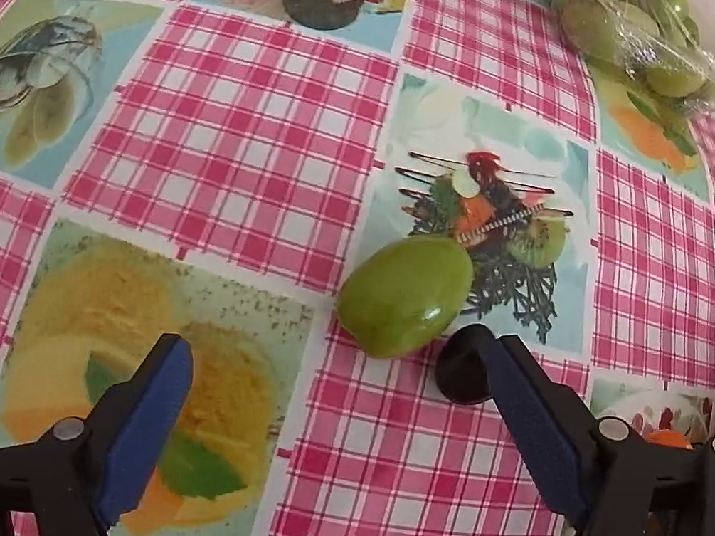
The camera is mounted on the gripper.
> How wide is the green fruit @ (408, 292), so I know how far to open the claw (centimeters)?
approx. 3.6 cm
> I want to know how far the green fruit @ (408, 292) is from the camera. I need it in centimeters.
approx. 13.8 cm
